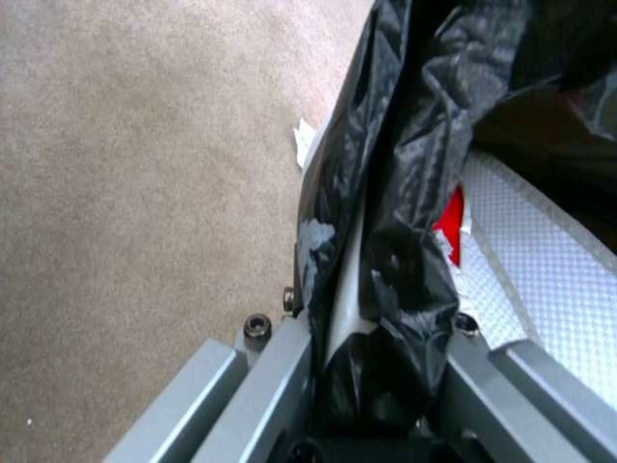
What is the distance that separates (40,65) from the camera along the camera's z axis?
0.45 metres

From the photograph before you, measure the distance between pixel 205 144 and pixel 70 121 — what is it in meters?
0.20

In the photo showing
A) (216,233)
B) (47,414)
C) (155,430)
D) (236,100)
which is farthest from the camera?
(236,100)

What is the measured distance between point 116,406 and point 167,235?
18.5 cm

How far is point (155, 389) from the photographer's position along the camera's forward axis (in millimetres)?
390

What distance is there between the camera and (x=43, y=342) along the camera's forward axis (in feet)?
1.13

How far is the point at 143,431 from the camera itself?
69 millimetres

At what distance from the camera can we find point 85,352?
1.187 feet

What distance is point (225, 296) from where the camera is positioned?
0.49 meters

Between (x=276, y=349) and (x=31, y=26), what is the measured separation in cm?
60.6

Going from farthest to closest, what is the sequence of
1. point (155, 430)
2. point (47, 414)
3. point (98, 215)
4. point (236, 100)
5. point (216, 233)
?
point (236, 100), point (216, 233), point (98, 215), point (47, 414), point (155, 430)

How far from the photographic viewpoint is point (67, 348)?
354 mm

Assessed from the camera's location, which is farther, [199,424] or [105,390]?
[105,390]

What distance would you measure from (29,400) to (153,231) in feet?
0.66

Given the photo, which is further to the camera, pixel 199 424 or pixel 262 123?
pixel 262 123

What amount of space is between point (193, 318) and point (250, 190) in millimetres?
218

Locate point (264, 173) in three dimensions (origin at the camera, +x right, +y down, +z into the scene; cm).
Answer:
(-8.8, -8.5, 63.5)

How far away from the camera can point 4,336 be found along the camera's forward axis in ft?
1.08

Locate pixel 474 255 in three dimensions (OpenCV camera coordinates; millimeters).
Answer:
(104, 12, 195)

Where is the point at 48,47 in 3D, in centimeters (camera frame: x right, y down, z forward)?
(-39.1, -20.4, 46.8)

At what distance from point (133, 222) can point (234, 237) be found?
0.15 meters

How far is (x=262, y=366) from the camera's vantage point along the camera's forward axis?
0.09 meters

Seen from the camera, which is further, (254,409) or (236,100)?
(236,100)
